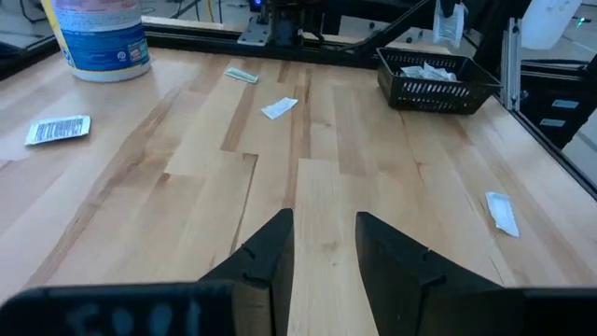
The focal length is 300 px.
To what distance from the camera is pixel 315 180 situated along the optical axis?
0.303 metres

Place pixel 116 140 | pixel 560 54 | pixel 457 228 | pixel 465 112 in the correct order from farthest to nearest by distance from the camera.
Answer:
pixel 560 54
pixel 465 112
pixel 116 140
pixel 457 228

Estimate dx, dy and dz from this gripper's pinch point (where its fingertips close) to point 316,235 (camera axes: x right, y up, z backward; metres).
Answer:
(0.003, -0.035, -0.142)

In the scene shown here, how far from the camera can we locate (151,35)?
0.524 meters

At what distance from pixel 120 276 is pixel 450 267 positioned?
0.220m

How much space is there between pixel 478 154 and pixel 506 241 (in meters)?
0.136

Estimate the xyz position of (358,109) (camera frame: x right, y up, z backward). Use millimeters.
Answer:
(81, 86, -426)

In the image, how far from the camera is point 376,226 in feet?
0.299

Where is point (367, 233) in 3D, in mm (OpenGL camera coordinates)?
(20, -19, -91)

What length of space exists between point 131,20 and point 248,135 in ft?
0.766

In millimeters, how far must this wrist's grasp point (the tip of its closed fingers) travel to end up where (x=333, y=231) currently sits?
152

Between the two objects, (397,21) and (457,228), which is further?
(397,21)

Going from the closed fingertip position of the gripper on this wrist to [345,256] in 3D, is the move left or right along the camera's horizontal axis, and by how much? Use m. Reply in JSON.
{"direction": "right", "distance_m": 0.025}

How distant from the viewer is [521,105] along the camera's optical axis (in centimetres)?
56.8

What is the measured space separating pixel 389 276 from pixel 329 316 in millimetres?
143

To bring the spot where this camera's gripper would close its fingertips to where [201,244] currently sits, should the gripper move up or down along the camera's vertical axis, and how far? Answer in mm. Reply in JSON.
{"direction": "down", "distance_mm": 38}

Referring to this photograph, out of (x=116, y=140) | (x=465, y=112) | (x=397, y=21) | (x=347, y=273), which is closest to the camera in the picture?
(x=347, y=273)

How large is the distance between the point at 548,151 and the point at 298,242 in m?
0.362

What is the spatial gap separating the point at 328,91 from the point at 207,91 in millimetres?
178

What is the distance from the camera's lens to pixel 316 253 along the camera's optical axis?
0.238 meters

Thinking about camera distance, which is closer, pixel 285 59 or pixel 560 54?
pixel 285 59

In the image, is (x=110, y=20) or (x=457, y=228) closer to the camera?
(x=457, y=228)

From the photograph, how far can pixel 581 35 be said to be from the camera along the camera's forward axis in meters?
3.477

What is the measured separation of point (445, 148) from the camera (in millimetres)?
370

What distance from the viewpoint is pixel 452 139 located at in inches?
15.21

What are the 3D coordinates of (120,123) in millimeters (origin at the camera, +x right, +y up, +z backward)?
(-209, 54, -348)

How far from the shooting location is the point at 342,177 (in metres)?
0.311
